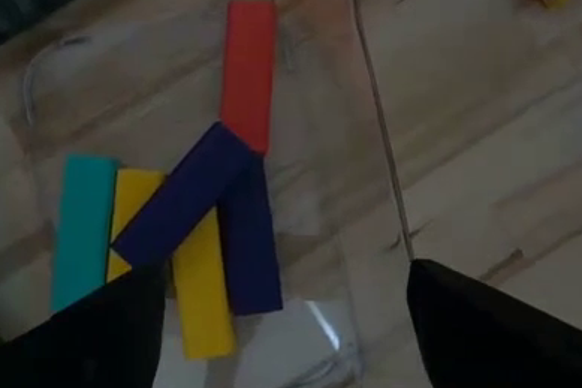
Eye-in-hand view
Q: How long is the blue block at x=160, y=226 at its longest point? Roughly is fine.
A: Around 0.08 metres
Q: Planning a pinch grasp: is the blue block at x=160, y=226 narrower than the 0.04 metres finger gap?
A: Yes
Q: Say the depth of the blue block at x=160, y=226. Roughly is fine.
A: Around 0.22 metres
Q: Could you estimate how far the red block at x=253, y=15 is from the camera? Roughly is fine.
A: Around 0.24 metres
